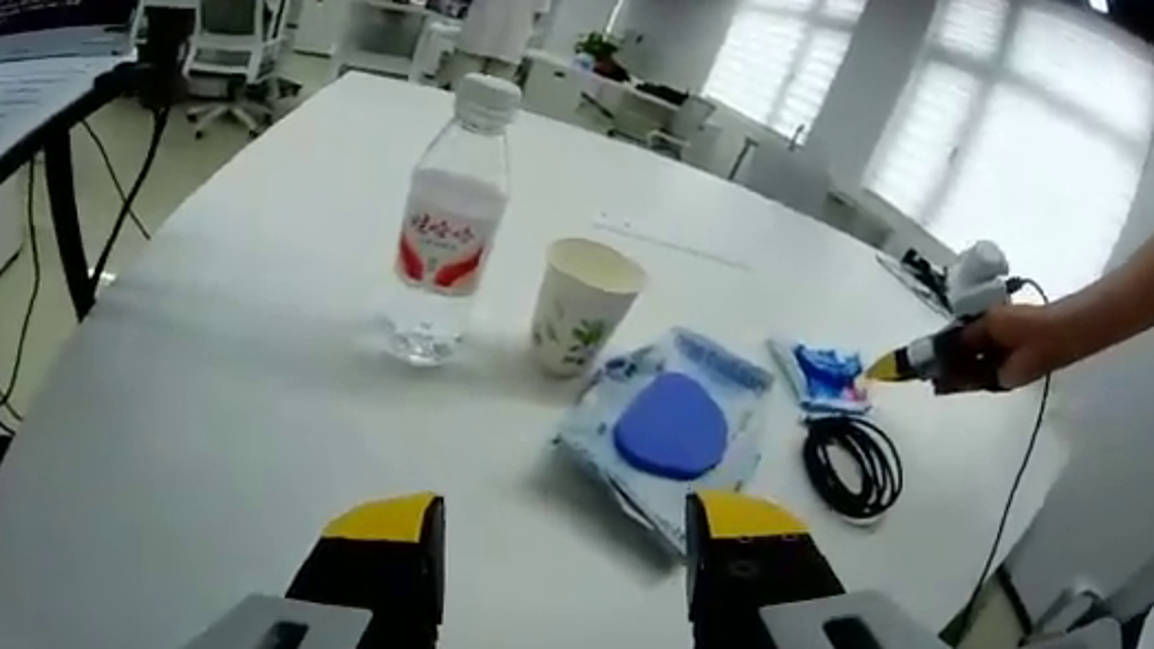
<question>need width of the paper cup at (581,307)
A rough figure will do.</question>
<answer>Approximately 55 millimetres</answer>
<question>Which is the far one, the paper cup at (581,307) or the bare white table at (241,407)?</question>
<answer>The paper cup</answer>
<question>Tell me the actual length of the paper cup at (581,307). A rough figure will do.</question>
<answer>Approximately 97 millimetres</answer>
